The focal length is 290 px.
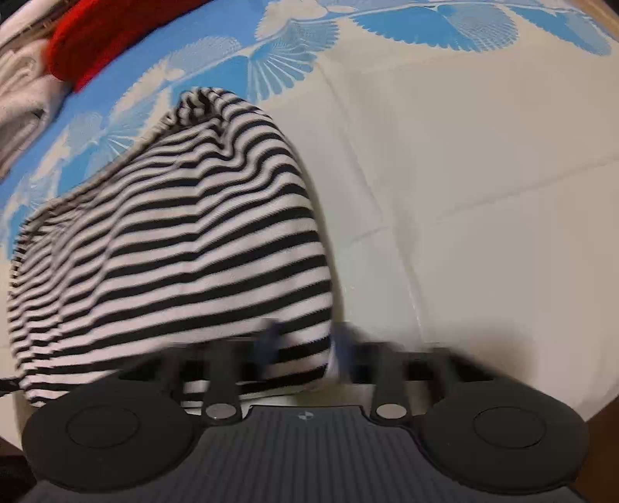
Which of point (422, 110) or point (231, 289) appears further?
point (422, 110)

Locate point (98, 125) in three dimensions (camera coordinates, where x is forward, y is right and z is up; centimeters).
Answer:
(39.5, -39.3, 25.0)

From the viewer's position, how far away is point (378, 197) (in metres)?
0.20

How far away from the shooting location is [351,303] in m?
0.18

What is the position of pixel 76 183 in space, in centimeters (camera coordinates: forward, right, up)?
(34.2, -37.1, 12.1)

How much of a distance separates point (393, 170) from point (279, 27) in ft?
1.08

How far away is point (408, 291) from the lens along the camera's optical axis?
170mm

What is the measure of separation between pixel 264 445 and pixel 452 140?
0.23m

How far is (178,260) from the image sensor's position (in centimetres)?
16.2

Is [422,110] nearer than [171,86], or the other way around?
[422,110]

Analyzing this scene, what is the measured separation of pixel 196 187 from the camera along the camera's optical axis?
18.1cm

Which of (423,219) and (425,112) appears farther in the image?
(425,112)

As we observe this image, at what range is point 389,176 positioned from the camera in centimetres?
19.9

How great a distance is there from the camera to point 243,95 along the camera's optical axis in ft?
0.93

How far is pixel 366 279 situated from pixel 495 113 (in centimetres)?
19.1

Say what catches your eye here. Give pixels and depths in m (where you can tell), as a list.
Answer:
- blue shell-patterned band (270, 65)
- bed sheet (483, 174): 0.180 m
- garment (193, 240): 0.165 m
- red cloth (104, 42)

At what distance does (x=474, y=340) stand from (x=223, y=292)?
14.8 centimetres

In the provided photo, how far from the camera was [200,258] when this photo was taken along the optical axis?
0.521 ft
